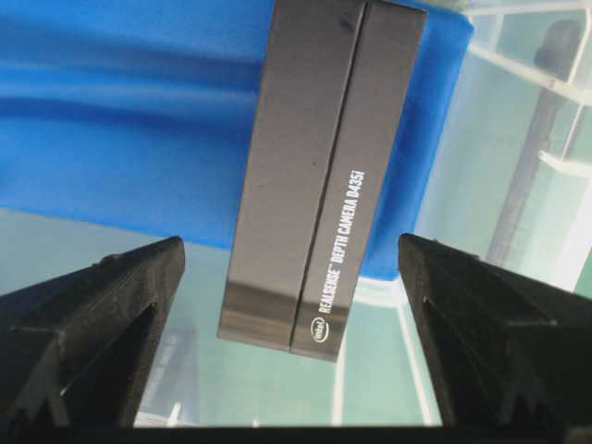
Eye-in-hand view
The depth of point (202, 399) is 14.7 in.
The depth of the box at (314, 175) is 9.0 in.
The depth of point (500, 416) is 4.1 in.
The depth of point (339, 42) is 8.4 in.
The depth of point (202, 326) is 14.8 in.
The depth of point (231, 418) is 16.1 in.
